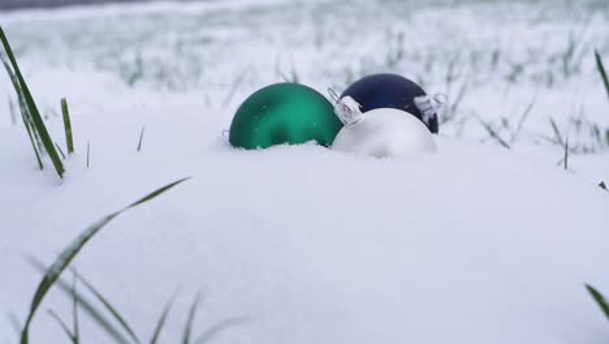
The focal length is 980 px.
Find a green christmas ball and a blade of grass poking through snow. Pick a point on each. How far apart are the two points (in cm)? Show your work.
Green christmas ball: at (284, 117), depth ≈ 52.4 cm
Blade of grass poking through snow: at (67, 127), depth ≈ 54.5 cm
Difference in the image plane ≈ 12.1 cm
Depth difference = 54.5 - 52.4 = 2.1 cm
Total distance = √(difference in the image plane² + depth difference²) = √(12.1² + 2.1²) = 12.3 cm
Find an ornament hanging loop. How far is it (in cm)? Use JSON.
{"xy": [346, 108], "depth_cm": 53.0}
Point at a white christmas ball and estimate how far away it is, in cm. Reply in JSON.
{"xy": [385, 136], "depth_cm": 50.1}
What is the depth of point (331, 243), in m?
0.431
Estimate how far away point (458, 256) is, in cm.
43.0
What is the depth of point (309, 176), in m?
0.473
